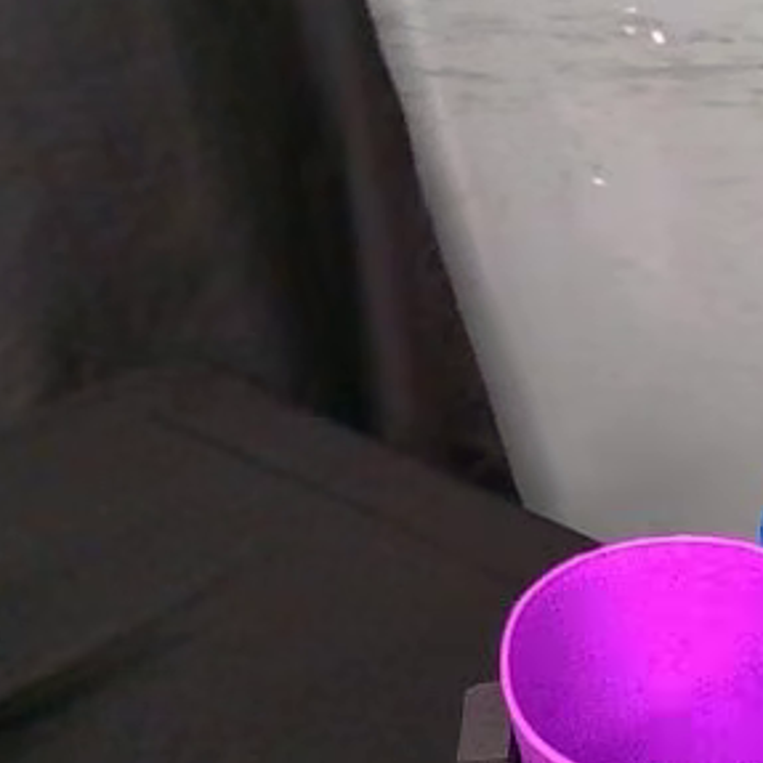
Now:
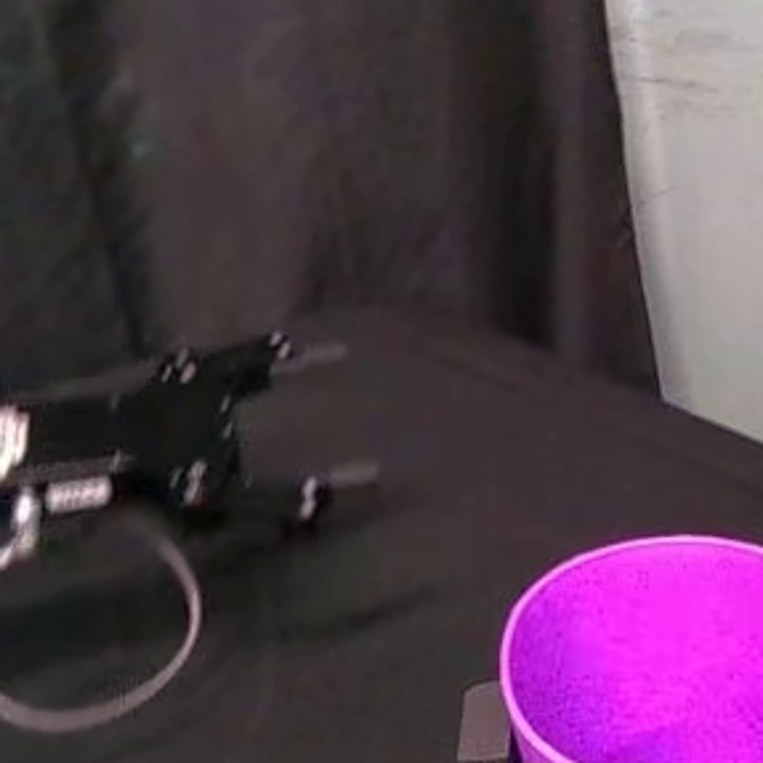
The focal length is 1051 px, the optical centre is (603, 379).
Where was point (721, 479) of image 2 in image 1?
[501, 582]
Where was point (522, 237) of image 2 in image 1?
[309, 269]
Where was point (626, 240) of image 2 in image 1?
[430, 255]
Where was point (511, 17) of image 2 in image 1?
[254, 23]
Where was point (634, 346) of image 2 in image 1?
[457, 369]
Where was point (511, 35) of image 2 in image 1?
[258, 45]
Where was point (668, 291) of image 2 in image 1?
[492, 299]
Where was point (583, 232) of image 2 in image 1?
[380, 253]
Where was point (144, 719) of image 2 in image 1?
out of view
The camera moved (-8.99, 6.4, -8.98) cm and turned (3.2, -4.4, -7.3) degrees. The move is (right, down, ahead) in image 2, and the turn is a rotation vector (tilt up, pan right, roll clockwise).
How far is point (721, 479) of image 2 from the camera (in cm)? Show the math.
Match in image 1: (501, 582)
Lens distortion: small
Without the rotation = (501, 582) rotated by (-3.2, 4.4, 7.3) degrees = (552, 633)
Disparity in x = 552 - 721 = -169 px
Pixels from centre = 552 - 603 = -51 px
Depth = (focal length * move right - pixels from centre * move ahead) / disparity = (1051 * (-8.99) - (-51) * (-8.98)) / (-169) = (-9448.49 - 457.98) / (-169) = -9906.47 / (-169) = 58.6 cm
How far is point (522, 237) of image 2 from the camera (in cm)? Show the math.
Match in image 1: (309, 269)
Lens distortion: small
Without the rotation = (309, 269) rotated by (-3.2, 4.4, 7.3) degrees = (408, 299)
Disparity in x = 408 - 522 = -114 px
Pixels from centre = 408 - 603 = -195 px
Depth = (focal length * move right - pixels from centre * move ahead) / disparity = (1051 * (-8.99) - (-195) * (-8.98)) / (-114) = (-9448.49 - 1751.1) / (-114) = -11199.59 / (-114) = 98.2 cm
